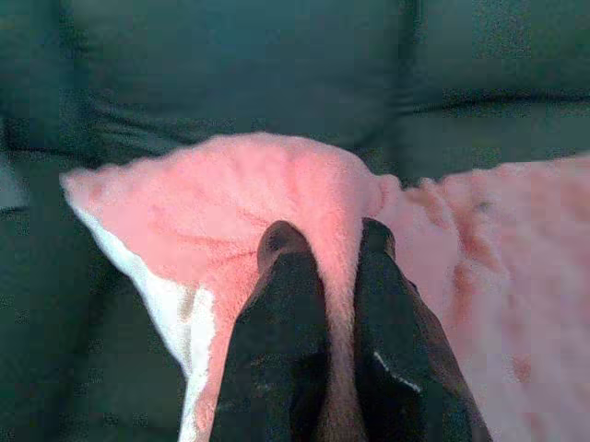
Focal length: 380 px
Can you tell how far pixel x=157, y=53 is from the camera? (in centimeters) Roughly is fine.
49 centimeters
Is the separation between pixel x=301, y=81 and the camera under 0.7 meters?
yes
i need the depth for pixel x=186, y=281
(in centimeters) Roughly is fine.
13 centimeters
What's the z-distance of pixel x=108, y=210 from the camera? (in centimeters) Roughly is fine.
17 centimeters
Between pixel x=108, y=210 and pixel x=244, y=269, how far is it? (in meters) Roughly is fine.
0.09 meters
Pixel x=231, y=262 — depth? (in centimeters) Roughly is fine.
12 centimeters
